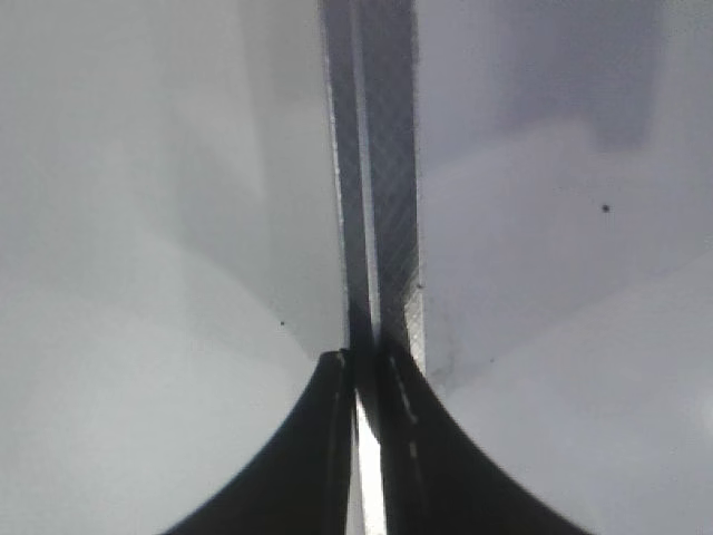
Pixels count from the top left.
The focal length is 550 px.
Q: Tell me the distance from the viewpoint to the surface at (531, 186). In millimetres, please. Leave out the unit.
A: 117
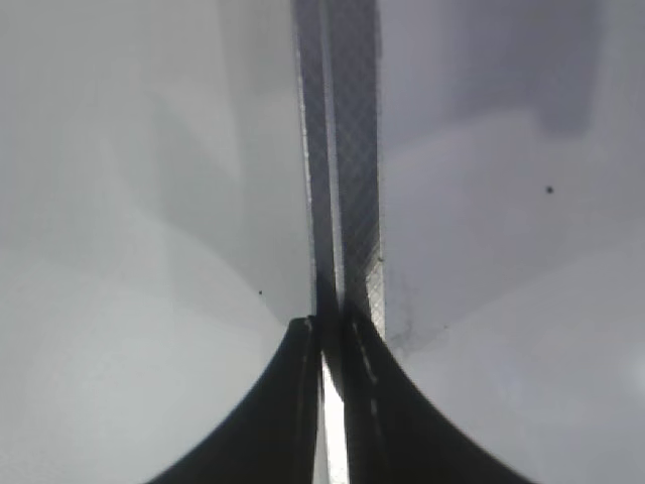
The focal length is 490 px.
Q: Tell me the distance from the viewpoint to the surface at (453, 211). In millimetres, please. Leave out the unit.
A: 121
